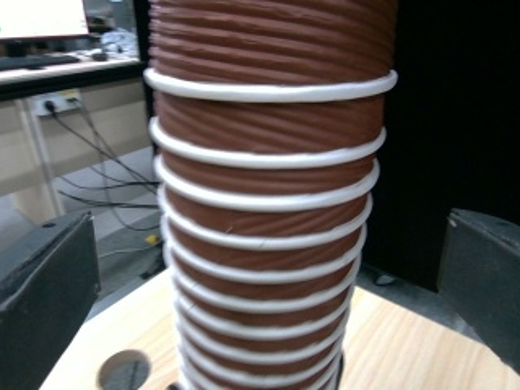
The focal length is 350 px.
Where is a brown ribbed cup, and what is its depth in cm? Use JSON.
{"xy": [290, 43], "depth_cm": 9.3}
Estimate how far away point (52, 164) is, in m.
1.413
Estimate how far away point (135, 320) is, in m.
0.394
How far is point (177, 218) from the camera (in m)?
0.128
